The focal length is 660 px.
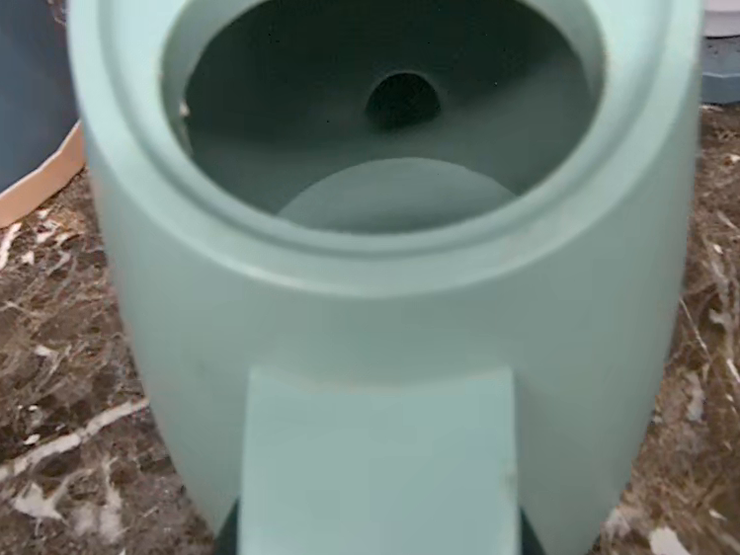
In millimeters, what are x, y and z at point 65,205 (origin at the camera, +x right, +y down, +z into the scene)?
(-143, -33, 316)

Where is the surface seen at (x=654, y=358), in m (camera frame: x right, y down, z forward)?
(0.038, 0.009, 0.090)

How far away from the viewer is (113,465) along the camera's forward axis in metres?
0.25

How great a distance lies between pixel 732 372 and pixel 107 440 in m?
0.22

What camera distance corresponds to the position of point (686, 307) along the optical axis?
244 mm

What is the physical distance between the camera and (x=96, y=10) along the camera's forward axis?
0.233ft

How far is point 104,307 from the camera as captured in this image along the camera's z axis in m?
0.28

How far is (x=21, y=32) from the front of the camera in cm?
26.8

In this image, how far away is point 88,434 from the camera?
259 millimetres

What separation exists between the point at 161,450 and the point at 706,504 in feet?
0.59

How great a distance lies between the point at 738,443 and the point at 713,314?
0.138 feet

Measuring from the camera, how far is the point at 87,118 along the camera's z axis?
6.9 cm

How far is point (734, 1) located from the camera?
0.27 meters

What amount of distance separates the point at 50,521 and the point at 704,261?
0.814 ft

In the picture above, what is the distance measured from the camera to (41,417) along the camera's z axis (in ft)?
0.87

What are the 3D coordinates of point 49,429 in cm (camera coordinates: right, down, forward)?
(-11.8, 5.0, 26.2)
